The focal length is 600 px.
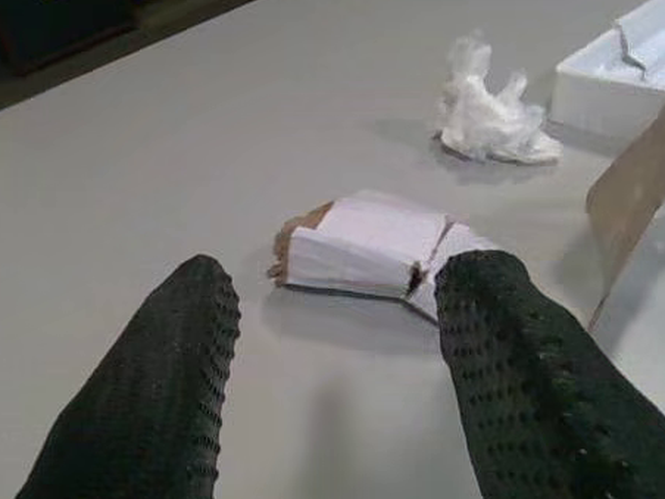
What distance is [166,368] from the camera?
6.8 cm

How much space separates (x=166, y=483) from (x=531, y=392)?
41 millimetres

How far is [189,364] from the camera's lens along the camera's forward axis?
7.1 centimetres

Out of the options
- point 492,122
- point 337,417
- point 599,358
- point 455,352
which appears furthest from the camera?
point 492,122

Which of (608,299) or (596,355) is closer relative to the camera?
(596,355)

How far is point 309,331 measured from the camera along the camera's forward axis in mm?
248

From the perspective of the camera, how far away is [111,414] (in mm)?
63

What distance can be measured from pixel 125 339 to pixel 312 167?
0.281 m

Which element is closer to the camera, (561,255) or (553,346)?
(553,346)

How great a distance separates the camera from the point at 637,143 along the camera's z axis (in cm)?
19.8

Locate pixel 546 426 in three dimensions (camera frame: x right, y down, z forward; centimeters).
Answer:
(2.3, 1.9, 6.7)

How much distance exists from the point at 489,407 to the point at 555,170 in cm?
24.3

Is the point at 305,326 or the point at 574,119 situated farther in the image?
the point at 574,119

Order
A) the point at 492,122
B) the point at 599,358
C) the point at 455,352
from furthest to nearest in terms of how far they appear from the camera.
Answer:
the point at 492,122, the point at 455,352, the point at 599,358

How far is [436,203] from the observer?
11.80 inches

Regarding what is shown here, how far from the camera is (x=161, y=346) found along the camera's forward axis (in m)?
0.072

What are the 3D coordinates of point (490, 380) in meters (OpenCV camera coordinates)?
(0.021, 0.018, 0.083)

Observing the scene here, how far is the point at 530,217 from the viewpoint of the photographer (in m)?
0.279

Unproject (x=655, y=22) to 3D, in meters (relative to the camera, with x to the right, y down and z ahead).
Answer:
(0.184, -0.130, 0.355)

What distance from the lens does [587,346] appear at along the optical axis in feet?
0.237

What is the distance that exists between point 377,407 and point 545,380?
152mm

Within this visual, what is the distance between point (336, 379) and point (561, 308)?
15.6cm
